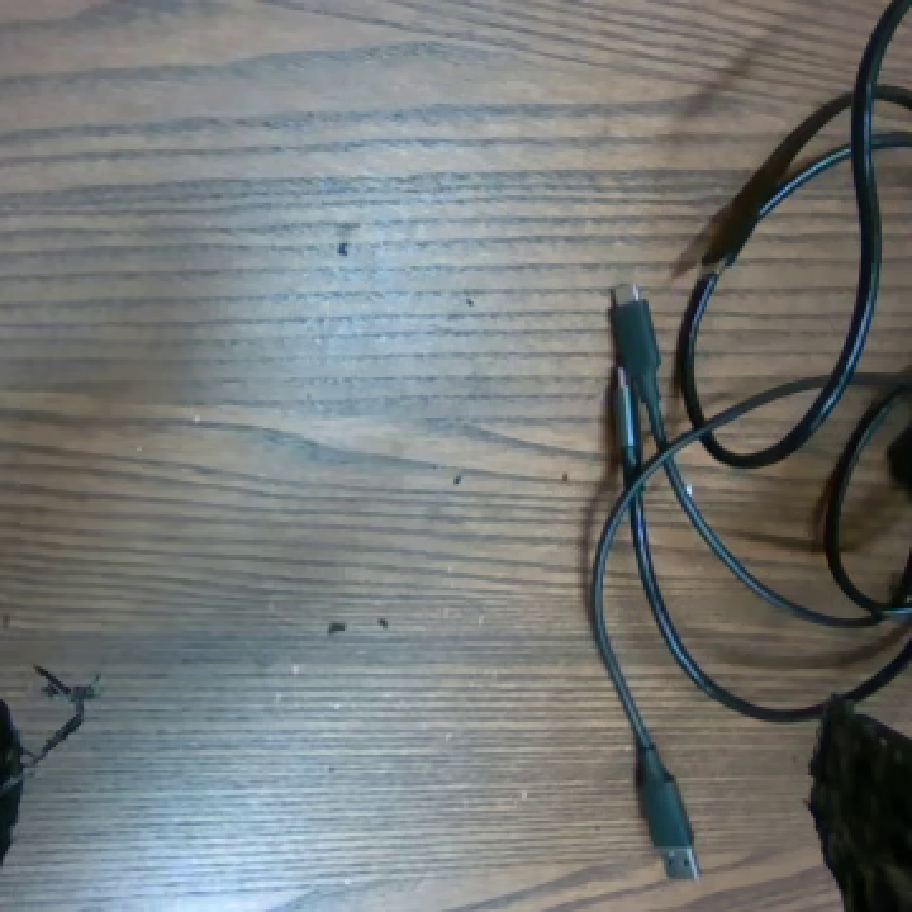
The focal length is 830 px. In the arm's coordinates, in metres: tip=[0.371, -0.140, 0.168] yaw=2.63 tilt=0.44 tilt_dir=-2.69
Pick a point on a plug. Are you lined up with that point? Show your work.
Plug: at (665, 814)
Spot straight below the gripper: (281, 510)
Error right in the picture ~ 0.141 m
Error up in the picture ~ -0.119 m
Picture right, in the arm's axes = (cos(yaw), sin(yaw)) = (cos(2.63), sin(2.63)) = (-0.872, 0.490)
Picture up, in the arm's axes = (-sin(yaw), cos(yaw)) = (-0.490, -0.872)
Move = error right * picture right + error up * picture up = 0.141 * (-0.872, 0.490) + (-0.119) * (-0.490, -0.872) = (-0.065, 0.173) m
Target = tip + move = (0.371, -0.140) + (-0.065, 0.173) = (0.306, 0.033) m
Length of the move = sqrt((-0.065)**2 + 0.173**2) = 0.185 m
Lined up (within 0.02 m)? 0.185 >= 0.02, so no
